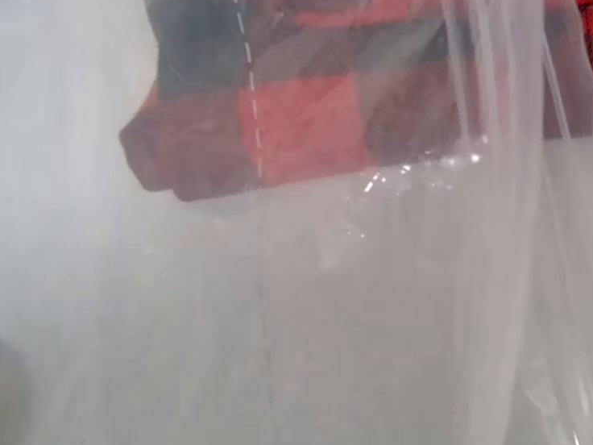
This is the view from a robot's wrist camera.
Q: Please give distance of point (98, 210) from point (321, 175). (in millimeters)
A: 96 mm.
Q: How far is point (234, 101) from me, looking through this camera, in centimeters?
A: 21.0 cm.
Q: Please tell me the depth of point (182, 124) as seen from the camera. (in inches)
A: 8.6 in.
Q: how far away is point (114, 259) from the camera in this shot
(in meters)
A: 0.229 m.
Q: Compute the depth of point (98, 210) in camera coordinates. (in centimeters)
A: 24.0 cm.
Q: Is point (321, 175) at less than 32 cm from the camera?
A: Yep.
